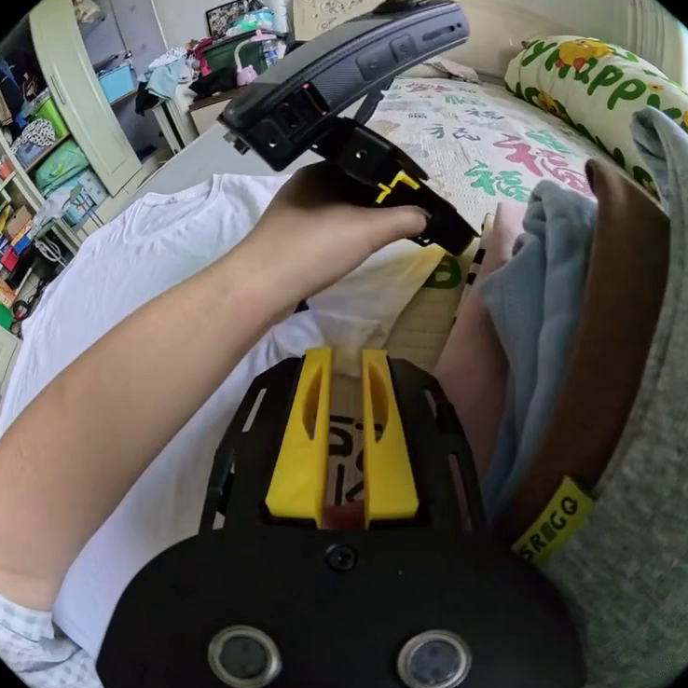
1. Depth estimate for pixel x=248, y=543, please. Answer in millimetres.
I'd estimate 44 millimetres.
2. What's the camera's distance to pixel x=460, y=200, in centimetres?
Estimated at 29.6 centimetres.
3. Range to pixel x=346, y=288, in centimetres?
I'd say 24.8 centimetres.
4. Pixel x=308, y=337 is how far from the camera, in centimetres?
About 22.5 centimetres.
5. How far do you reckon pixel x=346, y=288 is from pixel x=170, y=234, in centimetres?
Around 28.9 centimetres, point to point.
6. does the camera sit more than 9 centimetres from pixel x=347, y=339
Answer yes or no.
Yes
